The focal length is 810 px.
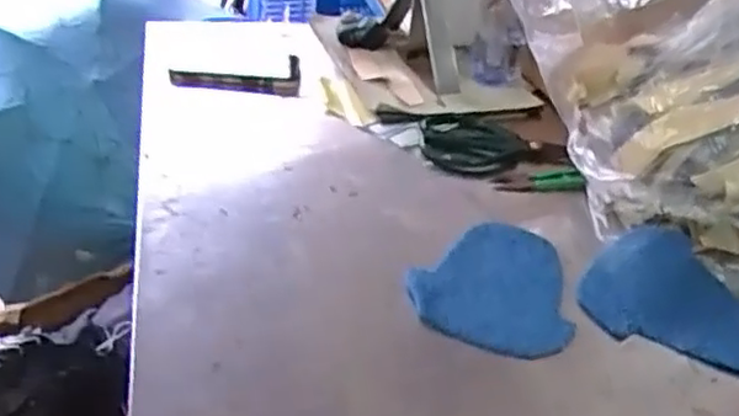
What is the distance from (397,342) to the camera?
0.607 m

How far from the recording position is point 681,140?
69.1 cm

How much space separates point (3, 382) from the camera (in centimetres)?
137.0

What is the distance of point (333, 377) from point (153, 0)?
1.707m

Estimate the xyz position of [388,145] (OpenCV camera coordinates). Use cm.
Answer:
(2.1, -6.7, 87.0)

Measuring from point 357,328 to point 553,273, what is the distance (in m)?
0.171

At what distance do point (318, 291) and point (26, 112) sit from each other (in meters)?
1.372

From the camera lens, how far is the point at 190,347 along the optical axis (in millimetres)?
578

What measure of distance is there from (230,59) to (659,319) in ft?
1.933

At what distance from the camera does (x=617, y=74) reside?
2.354 feet

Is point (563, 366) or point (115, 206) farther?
point (115, 206)

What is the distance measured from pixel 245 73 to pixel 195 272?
1.257 ft

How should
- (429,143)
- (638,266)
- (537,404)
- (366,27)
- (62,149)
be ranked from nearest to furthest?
(537,404) < (638,266) < (429,143) < (366,27) < (62,149)

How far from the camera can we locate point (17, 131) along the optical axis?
180.5cm

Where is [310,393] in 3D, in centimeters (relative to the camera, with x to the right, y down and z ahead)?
(-3.9, 12.5, 54.8)

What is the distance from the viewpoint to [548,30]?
76.0 cm

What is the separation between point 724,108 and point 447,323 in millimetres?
301

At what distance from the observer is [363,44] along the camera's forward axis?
107.5 cm

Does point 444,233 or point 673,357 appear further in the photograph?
point 444,233

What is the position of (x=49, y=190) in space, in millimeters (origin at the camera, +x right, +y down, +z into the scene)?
(-727, -41, 1839)

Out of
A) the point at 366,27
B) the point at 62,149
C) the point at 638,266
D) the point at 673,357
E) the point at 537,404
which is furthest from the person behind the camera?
the point at 62,149

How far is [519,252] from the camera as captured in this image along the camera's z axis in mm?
689
